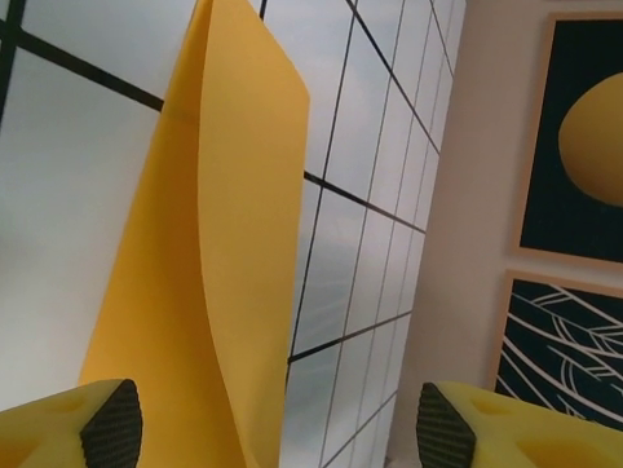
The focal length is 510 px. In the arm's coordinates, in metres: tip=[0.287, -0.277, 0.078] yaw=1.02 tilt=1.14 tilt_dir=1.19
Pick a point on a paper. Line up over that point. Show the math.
Paper: pixel (194, 317)
Where the gripper would land: (24, 324)
Error right in the image ~ 0.061 m
Error up in the image ~ -0.027 m
Image right, in the arm's axes = (cos(yaw), sin(yaw)) = (cos(1.02), sin(1.02)) = (0.523, 0.852)
Image up, in the arm's axes = (-sin(yaw), cos(yaw)) = (-0.852, 0.523)
Move = error right * image right + error up * image up = 0.061 * (0.523, 0.852) + (-0.027) * (-0.852, 0.523) = (0.055, 0.038) m
Target = tip + move = (0.287, -0.277) + (0.055, 0.038) = (0.342, -0.239) m
Distance to move = sqrt(0.055**2 + 0.038**2) = 0.067 m
Lined up before moving (within 0.02 m)? 0.067 >= 0.02, so no
